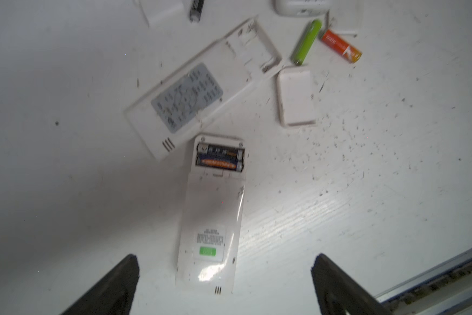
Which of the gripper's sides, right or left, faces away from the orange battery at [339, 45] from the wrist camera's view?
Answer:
left
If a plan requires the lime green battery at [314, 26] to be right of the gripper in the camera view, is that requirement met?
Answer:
yes
